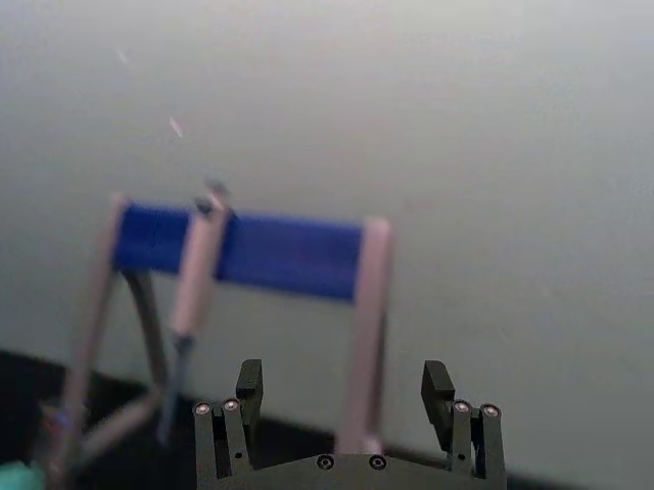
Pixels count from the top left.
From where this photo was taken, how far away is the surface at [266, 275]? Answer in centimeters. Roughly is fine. 36 cm.
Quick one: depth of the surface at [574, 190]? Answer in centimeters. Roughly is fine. 39 cm.
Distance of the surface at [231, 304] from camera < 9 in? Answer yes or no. No.
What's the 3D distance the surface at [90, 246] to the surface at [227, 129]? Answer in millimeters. 276 mm.
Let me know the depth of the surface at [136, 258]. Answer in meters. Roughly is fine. 0.41 m.
